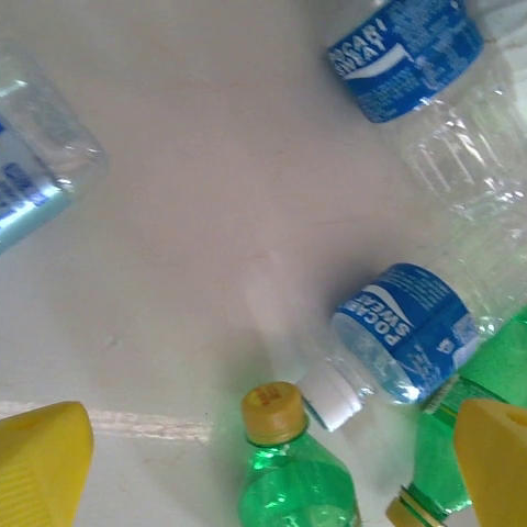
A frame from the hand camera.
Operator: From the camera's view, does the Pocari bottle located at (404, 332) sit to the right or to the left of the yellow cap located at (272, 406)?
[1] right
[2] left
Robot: 1
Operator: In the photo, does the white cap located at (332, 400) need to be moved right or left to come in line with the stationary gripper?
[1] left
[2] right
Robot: 1
